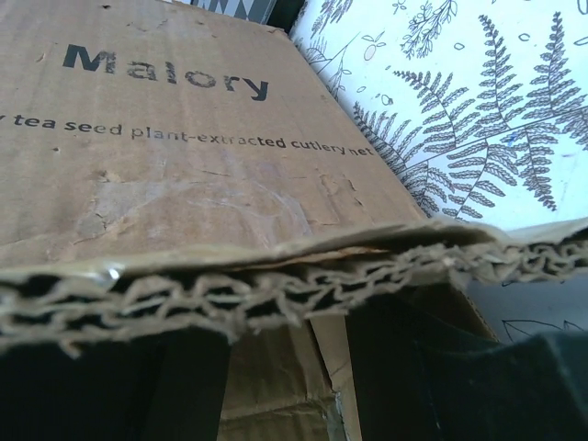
how far past the spot at pixel (538, 208) is the spot at pixel (265, 68), depth-wise
0.075 meters

how far past the spot at pixel (52, 209) is the spot at pixel (504, 128), depth-wise
0.040 meters

how far past the spot at pixel (525, 320) is the spot at pixel (387, 130), depth-wise
0.061 meters

How far does the camera sit from the spot at pixel (285, 209)?
0.105 meters

